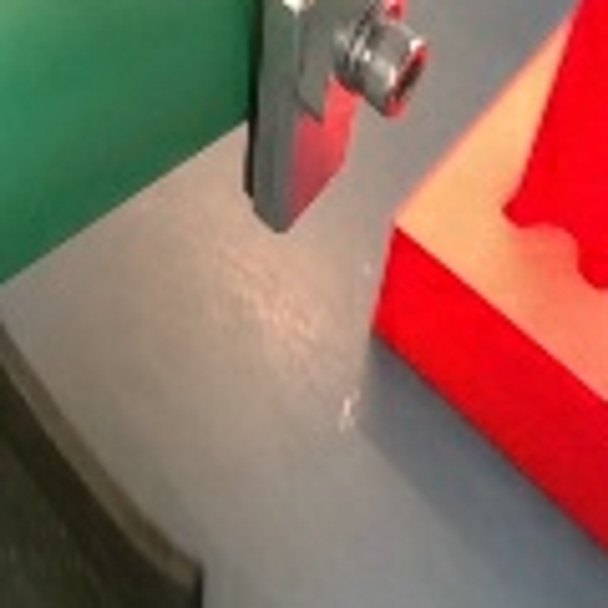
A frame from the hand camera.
Question: Please tell me the depth of the point at (281, 139) as seen from the camera. (in m)
Answer: Around 0.132 metres.

Question: Please tell me the depth of the point at (174, 412) as seen from the camera. (in m)
Answer: Around 0.306 metres.

Question: Please tell me the depth of the point at (22, 423) as seen from the camera. (in m)
Answer: Around 0.252 metres.

Question: Please tell me the depth of the point at (240, 306) as seen from the camera. (in m)
Answer: Around 0.335 metres.

Question: Please tell me the depth of the point at (529, 169) as seen from the camera. (in m)
Answer: Around 0.293 metres.

Question: Please tell me the depth of the point at (504, 524) as seen from the camera. (in m)
Answer: Around 0.302 metres.

